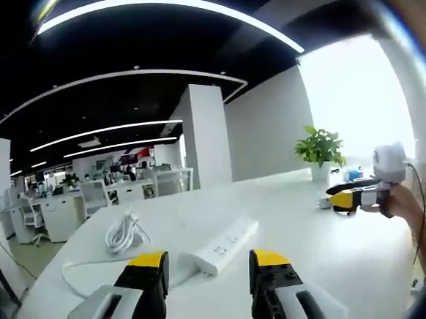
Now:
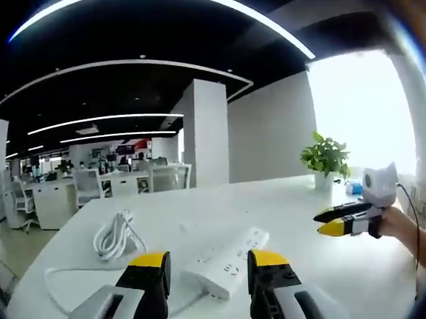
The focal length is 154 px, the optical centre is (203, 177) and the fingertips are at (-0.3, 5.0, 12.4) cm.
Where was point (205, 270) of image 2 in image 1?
[198, 251]
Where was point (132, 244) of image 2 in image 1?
[138, 238]
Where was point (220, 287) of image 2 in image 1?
[210, 264]
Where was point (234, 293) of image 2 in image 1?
[222, 270]
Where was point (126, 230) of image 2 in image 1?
[133, 227]
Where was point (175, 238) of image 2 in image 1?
[177, 231]
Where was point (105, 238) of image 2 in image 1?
[115, 236]
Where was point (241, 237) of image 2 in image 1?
[232, 225]
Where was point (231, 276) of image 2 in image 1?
[220, 255]
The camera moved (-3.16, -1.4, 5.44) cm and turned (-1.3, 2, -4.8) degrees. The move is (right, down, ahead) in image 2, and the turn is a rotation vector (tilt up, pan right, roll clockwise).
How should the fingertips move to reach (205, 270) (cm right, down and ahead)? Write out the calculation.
Same point in image 1: (198, 251)
Lens distortion: too large to triangulate
Depth by eye ≈ 20.2 cm
Right of the camera ≈ 0.2 cm
Down from the camera ≈ 14.0 cm
Offset = (right, down, depth) - fingertips = (0.2, 14.0, 20.2) - (-0.3, 5.0, 12.4) = (0.5, 9.0, 7.8) cm
Between the fingers? no
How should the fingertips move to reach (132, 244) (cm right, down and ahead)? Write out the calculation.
Same point in image 1: (138, 238)
Lens distortion: too large to triangulate
Depth by eye ≈ 28.7 cm
Right of the camera ≈ -15.6 cm
Down from the camera ≈ 14.4 cm
Offset = (right, down, depth) - fingertips = (-15.6, 14.4, 28.7) - (-0.3, 5.0, 12.4) = (-15.3, 9.4, 16.3) cm
Between the fingers? no
